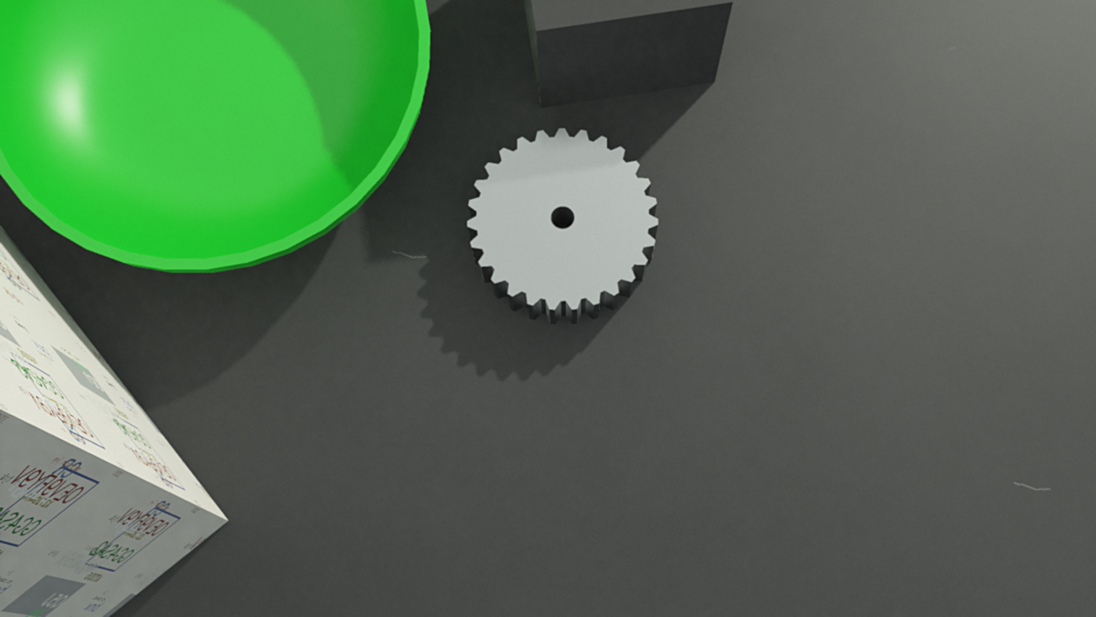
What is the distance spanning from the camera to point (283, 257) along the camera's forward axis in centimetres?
42.7

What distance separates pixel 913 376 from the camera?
41.4 cm

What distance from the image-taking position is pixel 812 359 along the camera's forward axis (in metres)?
0.416

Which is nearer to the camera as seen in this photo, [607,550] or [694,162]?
[607,550]

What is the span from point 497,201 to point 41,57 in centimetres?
14.1

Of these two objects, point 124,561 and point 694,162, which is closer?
point 124,561

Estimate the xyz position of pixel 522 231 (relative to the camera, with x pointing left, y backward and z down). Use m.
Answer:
(0.007, -0.410, -0.022)

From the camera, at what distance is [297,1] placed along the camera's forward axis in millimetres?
442

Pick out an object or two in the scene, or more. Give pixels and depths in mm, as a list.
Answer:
- gear (550,200): 412 mm

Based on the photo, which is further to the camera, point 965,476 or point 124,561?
point 965,476

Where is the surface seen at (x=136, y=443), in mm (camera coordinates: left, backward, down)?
(101, -357, 33)

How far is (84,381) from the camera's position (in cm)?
35.5

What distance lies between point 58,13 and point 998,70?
0.917 feet

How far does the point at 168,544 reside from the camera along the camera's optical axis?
38.4cm

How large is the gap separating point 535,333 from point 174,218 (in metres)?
0.110

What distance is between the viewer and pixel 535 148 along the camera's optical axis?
1.364 feet

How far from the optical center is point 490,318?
0.421 metres

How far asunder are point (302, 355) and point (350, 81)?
83 mm
